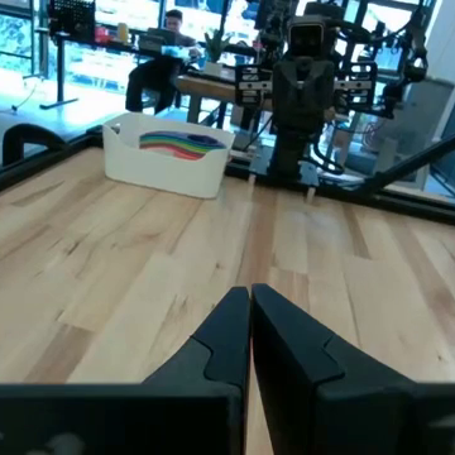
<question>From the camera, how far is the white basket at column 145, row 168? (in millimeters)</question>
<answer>629 millimeters</answer>
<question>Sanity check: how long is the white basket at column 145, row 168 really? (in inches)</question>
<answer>7.3 inches</answer>
